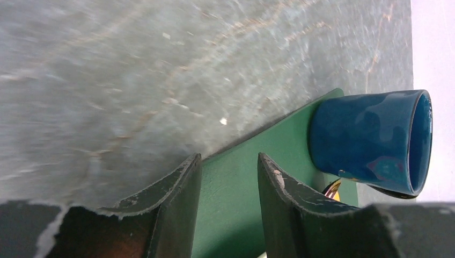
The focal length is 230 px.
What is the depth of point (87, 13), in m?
0.11
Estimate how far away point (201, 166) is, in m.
0.14
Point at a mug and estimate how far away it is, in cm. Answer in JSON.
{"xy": [372, 134], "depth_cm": 20.3}
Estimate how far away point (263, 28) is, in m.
0.19
